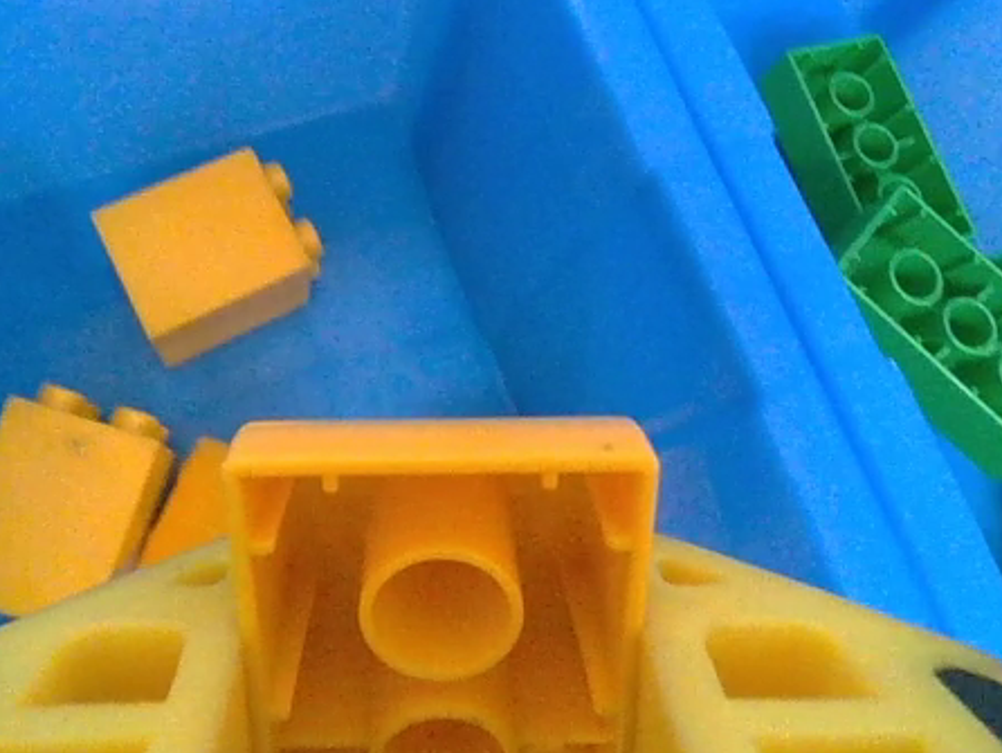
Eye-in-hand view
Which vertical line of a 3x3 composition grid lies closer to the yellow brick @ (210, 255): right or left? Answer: left
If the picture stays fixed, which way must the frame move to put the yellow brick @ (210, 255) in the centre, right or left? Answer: left
